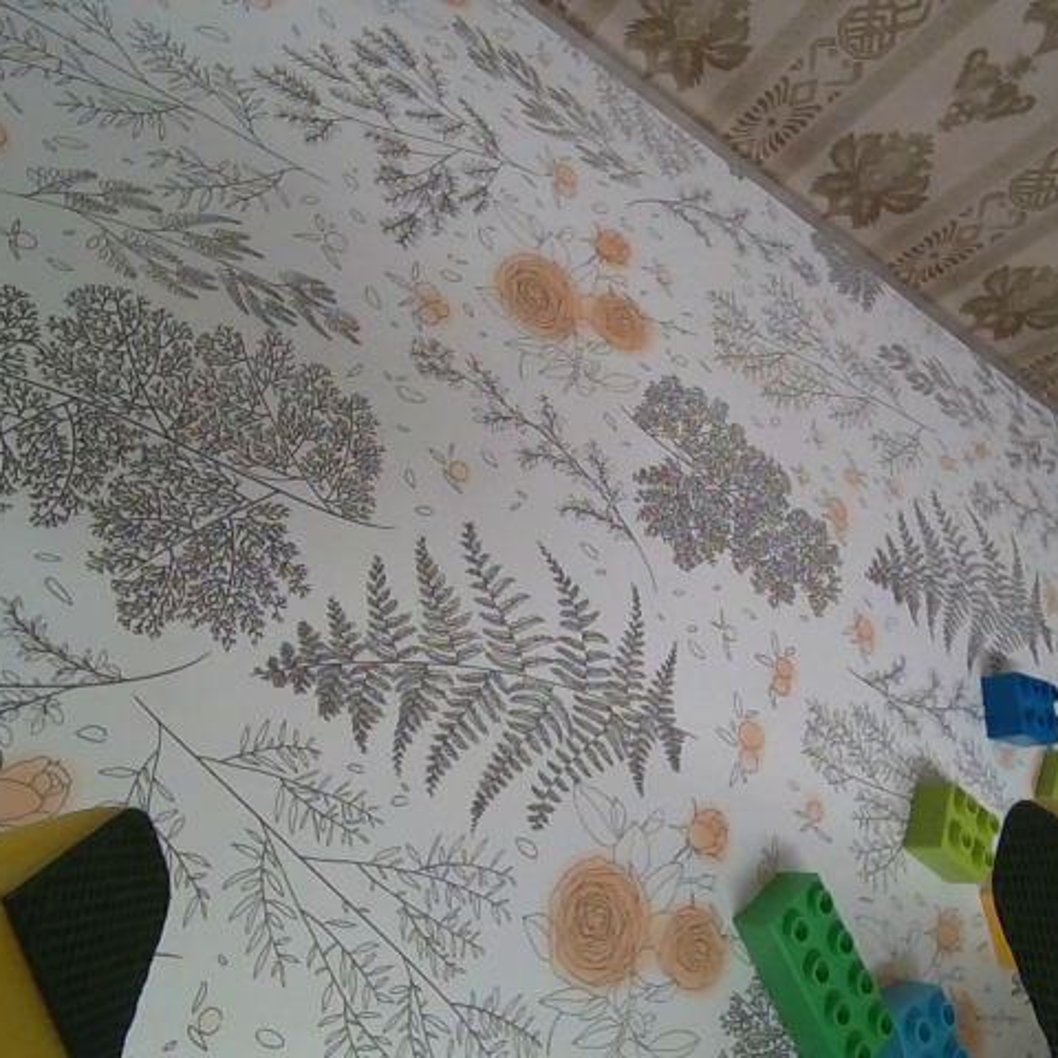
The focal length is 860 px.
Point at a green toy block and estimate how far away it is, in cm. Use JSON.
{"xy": [829, 1003], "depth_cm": 30.1}
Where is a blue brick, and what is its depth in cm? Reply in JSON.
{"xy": [1021, 717], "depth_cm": 41.8}
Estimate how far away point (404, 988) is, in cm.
24.3
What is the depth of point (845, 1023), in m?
0.301
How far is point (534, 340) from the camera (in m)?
0.346
